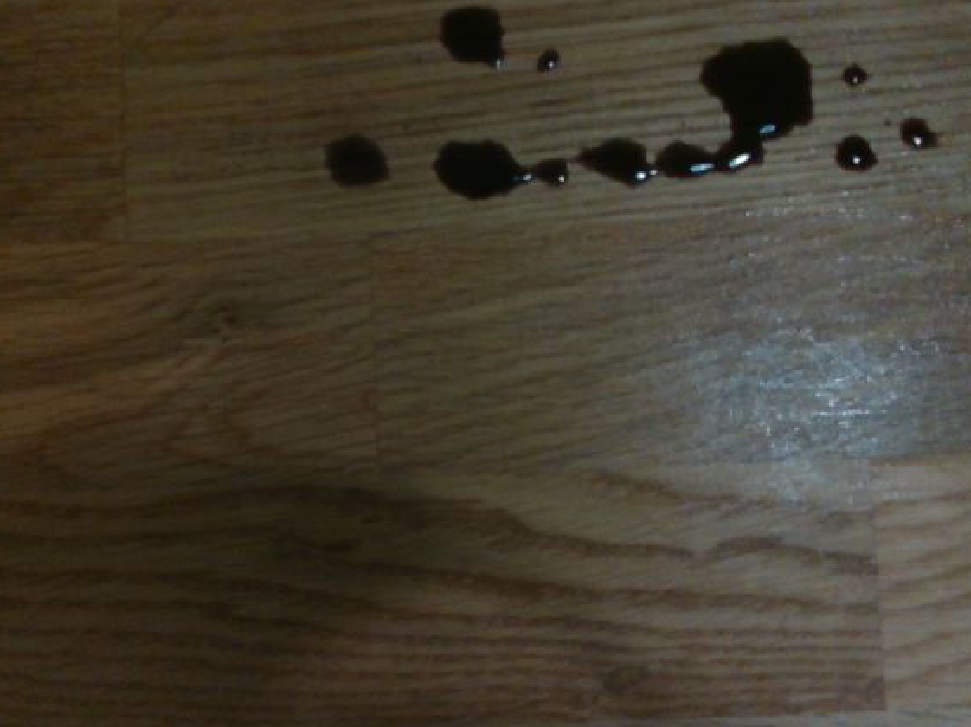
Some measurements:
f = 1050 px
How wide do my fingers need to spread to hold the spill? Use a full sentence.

Width-wise, the spill comes in at 1.9 centimeters.

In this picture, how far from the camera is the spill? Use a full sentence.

The spill sits 20.8 centimeters from the camera.

